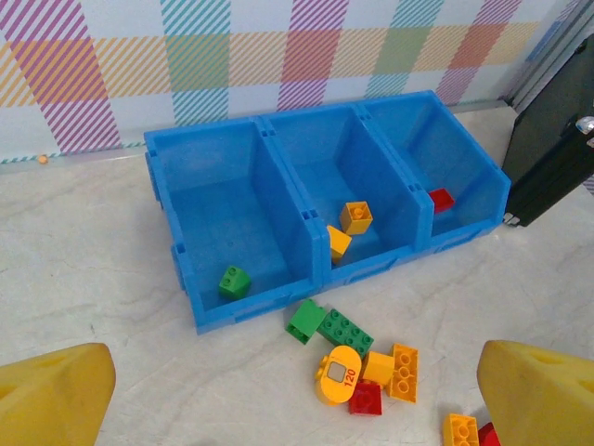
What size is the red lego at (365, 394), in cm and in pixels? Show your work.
Actual size ≈ 3.4 cm
Edges: (365, 382), (365, 414)
Apparent size = 414 − 382 = 32 px
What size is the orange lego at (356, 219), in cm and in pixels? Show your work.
Actual size ≈ 4.8 cm
Edges: (356, 202), (356, 234)
Apparent size = 234 − 202 = 32 px
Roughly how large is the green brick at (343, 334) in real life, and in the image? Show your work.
Actual size ≈ 6.2 cm
Edges: (324, 319), (366, 351)
Apparent size = √((366 − 324)² + (351 − 319)²) = 53 px
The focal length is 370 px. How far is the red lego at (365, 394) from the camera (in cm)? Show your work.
Depth = focal length × actual size / apparent size = 370 × 3.4 / 32 = 39.3 cm
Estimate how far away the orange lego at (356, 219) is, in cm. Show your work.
Depth = focal length × actual size / apparent size = 370 × 4.8 / 32 = 55.5 cm
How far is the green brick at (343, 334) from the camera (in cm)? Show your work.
Depth = focal length × actual size / apparent size = 370 × 6.2 / 53 = 43.3 cm
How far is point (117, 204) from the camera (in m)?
0.511
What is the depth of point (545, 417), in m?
0.070
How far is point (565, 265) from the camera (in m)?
0.593
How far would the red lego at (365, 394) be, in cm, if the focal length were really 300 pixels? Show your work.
Depth = focal length × actual size / apparent size = 300 × 3.4 / 32 = 31.9 cm
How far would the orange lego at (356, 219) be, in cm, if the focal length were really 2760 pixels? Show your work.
Depth = focal length × actual size / apparent size = 2760 × 4.8 / 32 = 414.0 cm
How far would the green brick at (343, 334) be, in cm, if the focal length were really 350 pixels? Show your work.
Depth = focal length × actual size / apparent size = 350 × 6.2 / 53 = 40.9 cm
